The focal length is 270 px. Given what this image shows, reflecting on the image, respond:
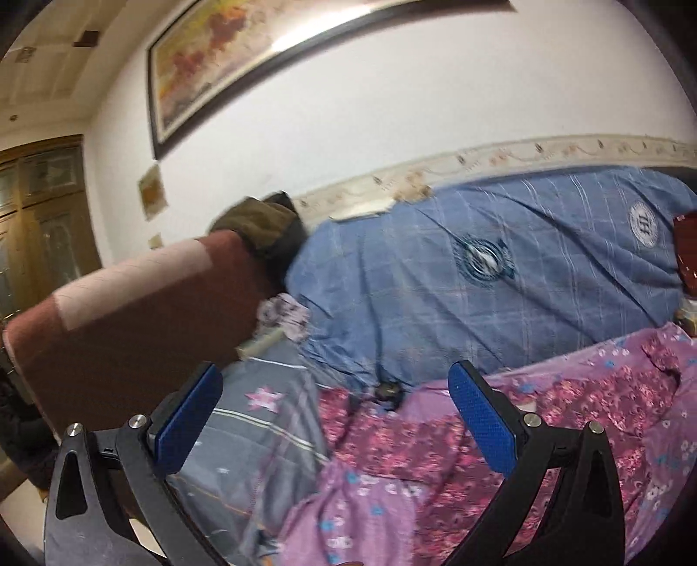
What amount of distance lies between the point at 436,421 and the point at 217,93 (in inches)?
56.79

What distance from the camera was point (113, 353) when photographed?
373 millimetres

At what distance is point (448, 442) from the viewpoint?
0.382 m

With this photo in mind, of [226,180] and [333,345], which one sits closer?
[333,345]

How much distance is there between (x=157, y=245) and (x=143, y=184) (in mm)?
411

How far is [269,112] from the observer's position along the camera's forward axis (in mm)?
908

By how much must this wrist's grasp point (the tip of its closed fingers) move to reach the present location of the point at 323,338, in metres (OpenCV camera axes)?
(-0.031, 0.108, 0.574)

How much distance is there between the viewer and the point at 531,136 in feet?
2.005

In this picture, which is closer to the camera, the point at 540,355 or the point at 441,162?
the point at 540,355

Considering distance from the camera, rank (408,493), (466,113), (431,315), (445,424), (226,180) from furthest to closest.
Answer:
(226,180) > (466,113) > (431,315) > (445,424) > (408,493)

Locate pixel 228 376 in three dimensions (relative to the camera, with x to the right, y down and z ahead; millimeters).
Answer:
(-270, 231, 615)

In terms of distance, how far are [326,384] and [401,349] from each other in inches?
7.84

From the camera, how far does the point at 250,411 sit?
19.75 inches

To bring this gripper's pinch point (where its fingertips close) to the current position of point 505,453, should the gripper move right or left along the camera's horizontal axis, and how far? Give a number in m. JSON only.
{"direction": "right", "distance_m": 0.053}

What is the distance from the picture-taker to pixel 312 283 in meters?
0.740

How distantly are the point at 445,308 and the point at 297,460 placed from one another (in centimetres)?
45.1

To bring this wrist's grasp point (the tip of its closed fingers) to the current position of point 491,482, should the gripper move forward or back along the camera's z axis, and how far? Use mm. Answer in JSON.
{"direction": "forward", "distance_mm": 139}

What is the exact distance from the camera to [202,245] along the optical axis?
65.6 cm

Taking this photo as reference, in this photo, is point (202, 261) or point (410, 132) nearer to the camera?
point (202, 261)

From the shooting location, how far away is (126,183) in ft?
4.414

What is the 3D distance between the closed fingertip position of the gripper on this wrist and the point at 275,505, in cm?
38.7

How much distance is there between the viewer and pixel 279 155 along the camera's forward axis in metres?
0.952

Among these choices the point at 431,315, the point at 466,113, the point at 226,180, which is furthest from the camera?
the point at 226,180

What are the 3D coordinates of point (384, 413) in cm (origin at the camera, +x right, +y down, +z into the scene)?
(11.2, 29.3, 55.7)

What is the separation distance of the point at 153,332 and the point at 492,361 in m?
0.753

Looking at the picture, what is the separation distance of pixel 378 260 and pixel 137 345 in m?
0.590

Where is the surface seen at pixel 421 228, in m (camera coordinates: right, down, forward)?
(0.209, -0.138, 0.622)
